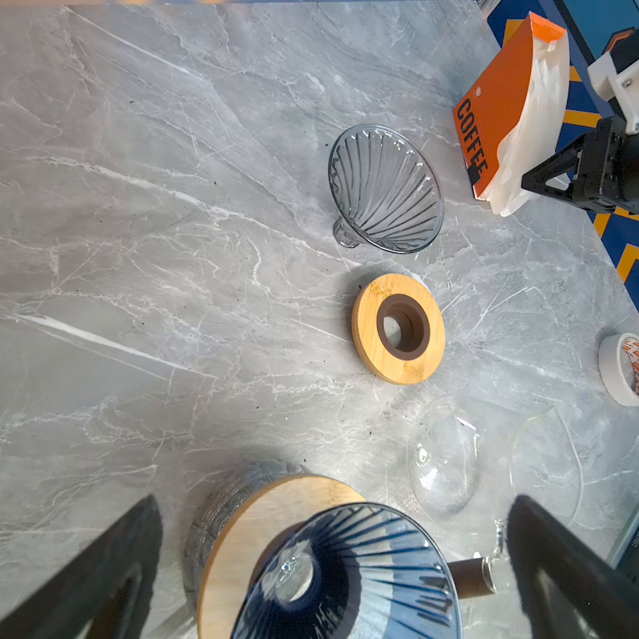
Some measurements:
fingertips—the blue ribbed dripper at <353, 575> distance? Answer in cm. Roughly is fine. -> 12 centimetres
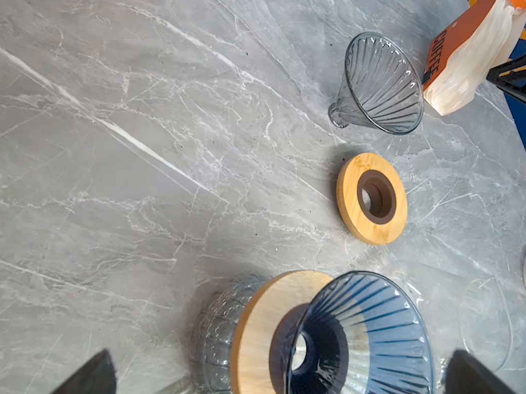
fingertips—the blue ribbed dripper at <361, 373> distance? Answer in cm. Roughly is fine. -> 15 centimetres
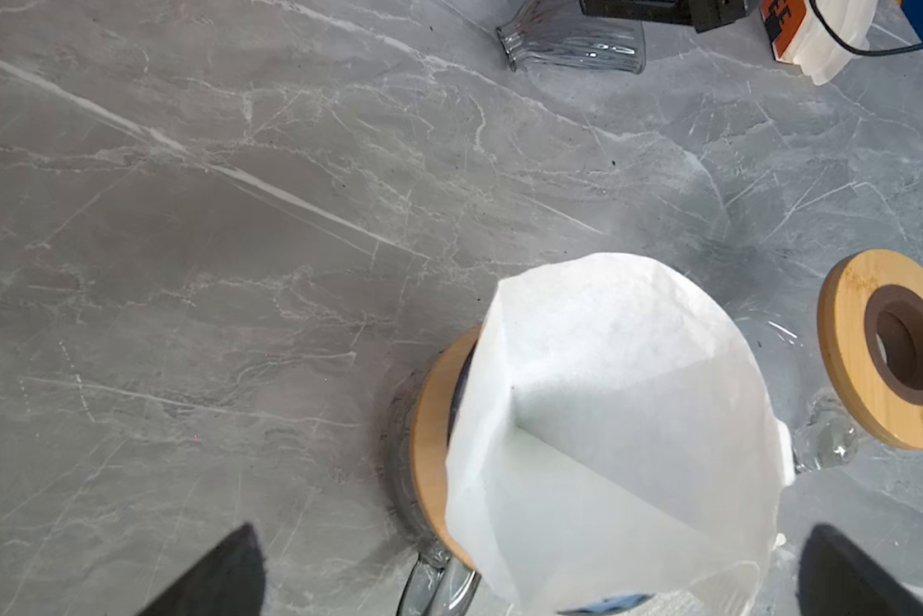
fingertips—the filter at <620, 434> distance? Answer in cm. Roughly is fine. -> 12 centimetres
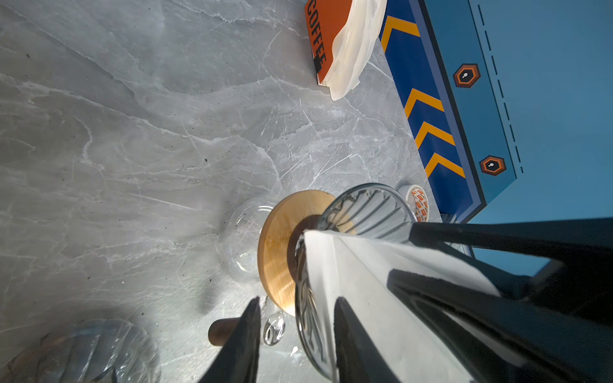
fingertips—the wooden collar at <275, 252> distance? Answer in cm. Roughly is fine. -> 7 centimetres
